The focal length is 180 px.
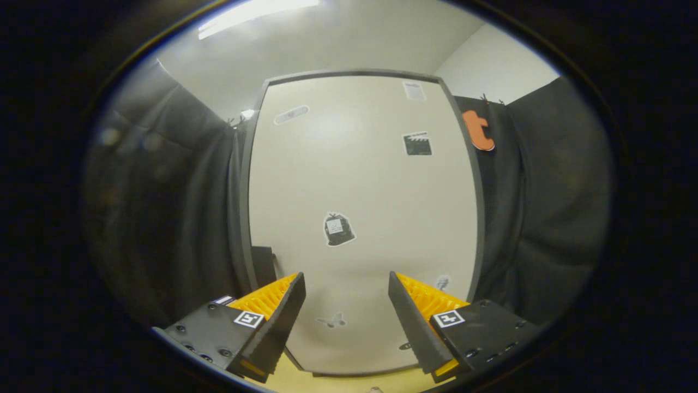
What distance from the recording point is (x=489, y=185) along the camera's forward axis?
64.6cm

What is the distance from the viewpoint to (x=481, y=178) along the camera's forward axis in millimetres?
657

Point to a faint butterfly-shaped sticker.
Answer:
[331, 321]

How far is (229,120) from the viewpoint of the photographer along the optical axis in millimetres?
886

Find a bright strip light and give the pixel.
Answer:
(256,14)

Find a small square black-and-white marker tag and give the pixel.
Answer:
(248, 319)

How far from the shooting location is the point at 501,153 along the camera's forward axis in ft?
2.023

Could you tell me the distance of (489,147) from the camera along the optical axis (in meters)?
0.635

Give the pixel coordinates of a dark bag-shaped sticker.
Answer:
(338, 229)

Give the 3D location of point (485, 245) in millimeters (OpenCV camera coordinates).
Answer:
(619, 227, 651)

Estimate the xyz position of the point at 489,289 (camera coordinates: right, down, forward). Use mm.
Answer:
(739, 533, 648)

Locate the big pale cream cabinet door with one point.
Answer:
(371,207)

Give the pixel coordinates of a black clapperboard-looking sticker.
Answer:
(417, 143)

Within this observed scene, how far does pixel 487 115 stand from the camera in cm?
62.7

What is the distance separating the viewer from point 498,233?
2.074ft

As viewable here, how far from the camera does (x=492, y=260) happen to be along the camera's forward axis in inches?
25.26
